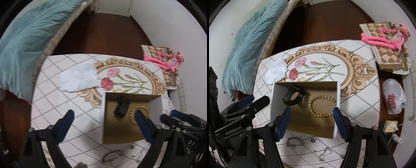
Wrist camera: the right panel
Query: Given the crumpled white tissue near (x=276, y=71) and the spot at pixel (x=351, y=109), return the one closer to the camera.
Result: the spot at pixel (x=351, y=109)
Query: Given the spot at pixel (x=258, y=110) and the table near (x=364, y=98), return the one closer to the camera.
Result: the spot at pixel (x=258, y=110)
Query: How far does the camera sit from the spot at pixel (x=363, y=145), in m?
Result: ~0.149 m
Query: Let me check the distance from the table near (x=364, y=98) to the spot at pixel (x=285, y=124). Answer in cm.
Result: ~20.0 cm
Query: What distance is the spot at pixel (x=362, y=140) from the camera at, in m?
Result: ~0.155 m
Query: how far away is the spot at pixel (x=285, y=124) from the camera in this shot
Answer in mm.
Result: ~90 mm
